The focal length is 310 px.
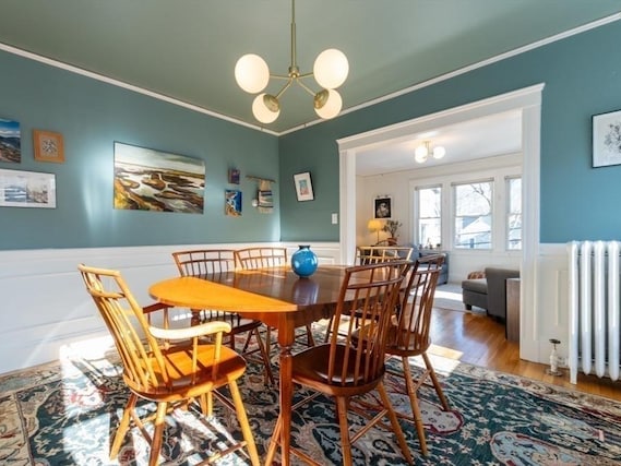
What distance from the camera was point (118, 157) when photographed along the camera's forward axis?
285 centimetres

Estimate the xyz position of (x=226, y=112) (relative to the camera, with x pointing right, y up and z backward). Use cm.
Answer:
(-102, 145, -368)

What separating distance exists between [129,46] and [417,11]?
6.94 feet

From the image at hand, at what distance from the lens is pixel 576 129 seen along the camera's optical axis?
2340 millimetres

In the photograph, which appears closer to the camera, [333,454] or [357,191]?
[333,454]

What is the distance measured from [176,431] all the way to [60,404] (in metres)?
0.82

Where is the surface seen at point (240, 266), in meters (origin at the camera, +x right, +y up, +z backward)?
(-0.59, -0.28, -2.57)

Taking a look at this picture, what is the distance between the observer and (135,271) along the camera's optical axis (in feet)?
9.68

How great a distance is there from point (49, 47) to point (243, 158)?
2.10 meters

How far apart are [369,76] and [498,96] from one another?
1.09 m

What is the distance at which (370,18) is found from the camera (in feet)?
6.86

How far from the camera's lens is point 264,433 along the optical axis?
1555 millimetres

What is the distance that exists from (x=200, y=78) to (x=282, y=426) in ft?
9.49

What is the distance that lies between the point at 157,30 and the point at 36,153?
139 cm

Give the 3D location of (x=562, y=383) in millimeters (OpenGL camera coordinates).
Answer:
(1684, -1010, -2161)

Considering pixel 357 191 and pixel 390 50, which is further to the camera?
pixel 357 191

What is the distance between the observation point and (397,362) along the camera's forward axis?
2.45m

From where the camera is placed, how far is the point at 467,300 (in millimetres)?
4030

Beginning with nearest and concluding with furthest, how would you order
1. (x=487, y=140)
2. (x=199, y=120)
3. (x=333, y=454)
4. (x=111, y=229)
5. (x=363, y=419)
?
1. (x=333, y=454)
2. (x=363, y=419)
3. (x=111, y=229)
4. (x=199, y=120)
5. (x=487, y=140)

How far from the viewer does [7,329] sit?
223 centimetres

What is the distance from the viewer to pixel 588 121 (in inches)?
90.4

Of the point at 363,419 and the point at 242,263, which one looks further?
the point at 242,263

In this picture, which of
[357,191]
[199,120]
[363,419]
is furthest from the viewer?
[357,191]
